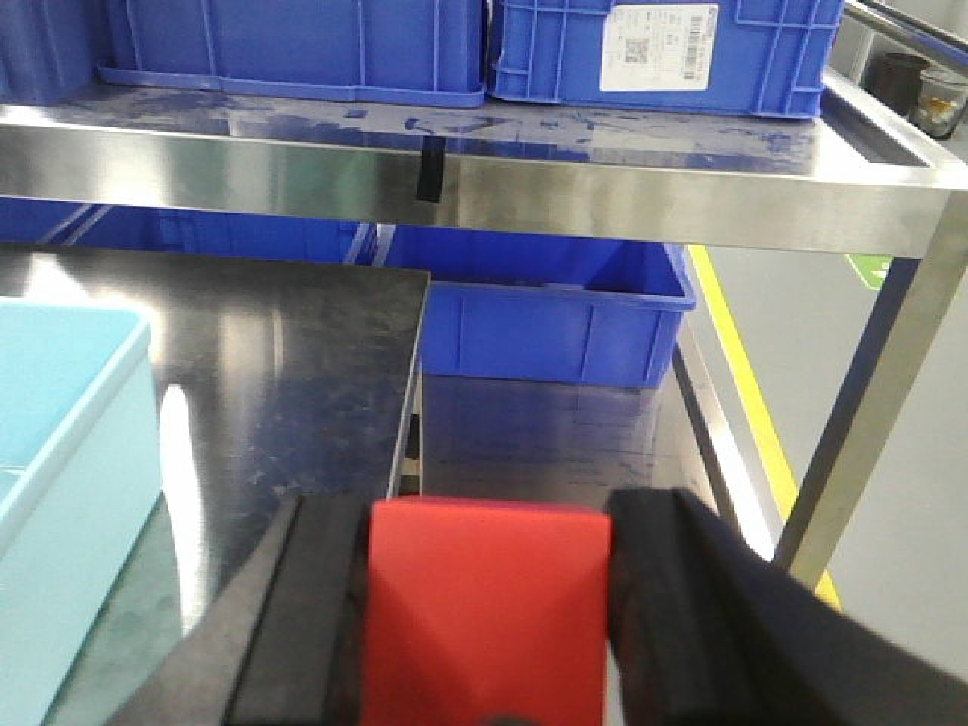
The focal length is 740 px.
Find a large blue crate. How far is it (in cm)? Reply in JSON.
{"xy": [525, 306], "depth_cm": 106.5}
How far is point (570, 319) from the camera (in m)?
1.076
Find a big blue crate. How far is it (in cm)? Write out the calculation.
Location: (767, 46)
Edge pixels: (490, 58), (826, 58)
Size in pixels = 826 - 490 = 336 px
Real size ≈ 30.3 cm
Depth = focal length * real size / size in pixels = 740 * 30.3 / 336 = 66.7 cm
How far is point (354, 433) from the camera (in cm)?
42.9
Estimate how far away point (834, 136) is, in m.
0.678
